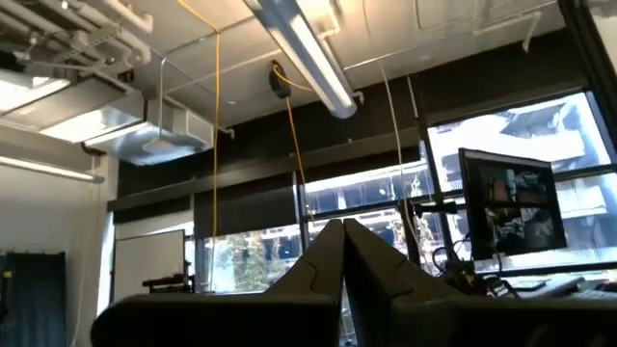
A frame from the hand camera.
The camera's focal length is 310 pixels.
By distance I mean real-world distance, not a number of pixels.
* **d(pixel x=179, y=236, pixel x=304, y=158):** 1.49 m
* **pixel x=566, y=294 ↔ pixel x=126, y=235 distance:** 4.31 m
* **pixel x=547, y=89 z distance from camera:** 2.74 m
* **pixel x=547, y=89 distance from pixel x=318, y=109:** 2.13 m
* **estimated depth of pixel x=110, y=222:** 3.87 m
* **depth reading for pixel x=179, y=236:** 3.11 m
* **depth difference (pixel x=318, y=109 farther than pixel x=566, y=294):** 2.38 m
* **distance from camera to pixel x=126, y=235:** 3.92 m
